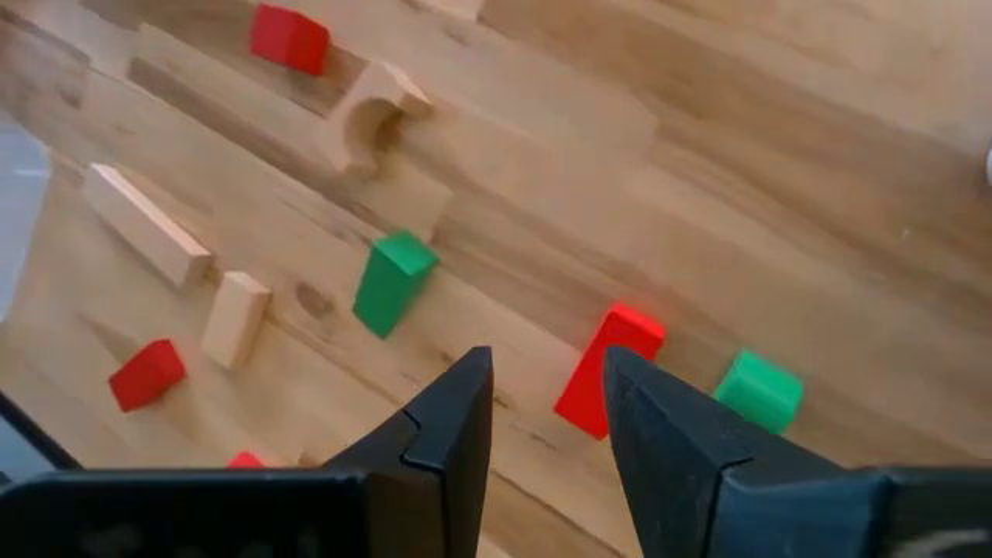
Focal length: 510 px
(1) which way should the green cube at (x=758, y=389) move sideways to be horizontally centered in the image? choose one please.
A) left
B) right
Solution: A)
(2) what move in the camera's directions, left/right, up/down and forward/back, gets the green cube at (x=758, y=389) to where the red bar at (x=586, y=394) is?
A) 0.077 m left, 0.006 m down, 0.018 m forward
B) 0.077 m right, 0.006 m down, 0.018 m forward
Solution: A)
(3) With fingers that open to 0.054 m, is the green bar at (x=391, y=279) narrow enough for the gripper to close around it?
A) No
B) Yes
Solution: B)
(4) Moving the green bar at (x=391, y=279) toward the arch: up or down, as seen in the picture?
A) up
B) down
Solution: A)
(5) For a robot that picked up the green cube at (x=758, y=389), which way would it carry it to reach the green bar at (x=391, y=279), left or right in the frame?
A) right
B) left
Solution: B)
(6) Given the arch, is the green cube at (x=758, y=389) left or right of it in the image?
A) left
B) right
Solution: B)
